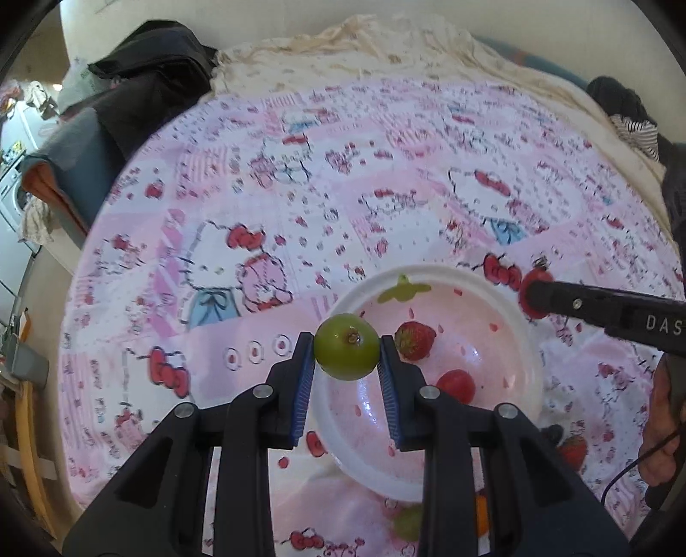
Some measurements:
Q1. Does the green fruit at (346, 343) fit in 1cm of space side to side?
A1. No

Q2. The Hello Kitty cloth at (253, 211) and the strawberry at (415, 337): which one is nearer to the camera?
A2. strawberry

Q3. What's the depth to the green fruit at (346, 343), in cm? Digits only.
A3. 10.4

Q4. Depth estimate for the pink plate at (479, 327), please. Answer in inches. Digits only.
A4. 8.5

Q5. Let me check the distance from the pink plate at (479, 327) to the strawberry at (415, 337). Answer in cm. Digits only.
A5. 7.4

